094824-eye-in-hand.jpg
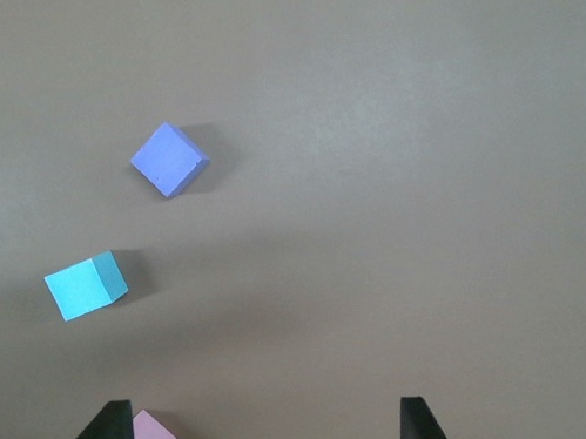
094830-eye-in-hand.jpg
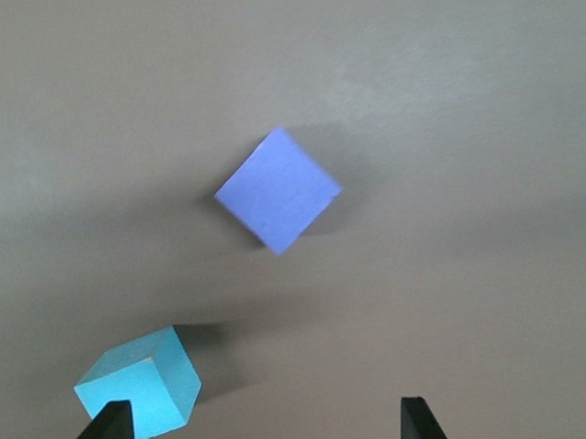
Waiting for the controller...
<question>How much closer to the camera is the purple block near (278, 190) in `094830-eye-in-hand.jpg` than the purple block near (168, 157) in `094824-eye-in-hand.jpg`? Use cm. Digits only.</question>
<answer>22.2</answer>
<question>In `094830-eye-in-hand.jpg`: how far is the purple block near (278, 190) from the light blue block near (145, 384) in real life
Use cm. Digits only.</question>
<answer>16.4</answer>
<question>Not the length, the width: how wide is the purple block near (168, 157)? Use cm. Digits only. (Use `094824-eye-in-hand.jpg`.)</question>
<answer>6.5</answer>
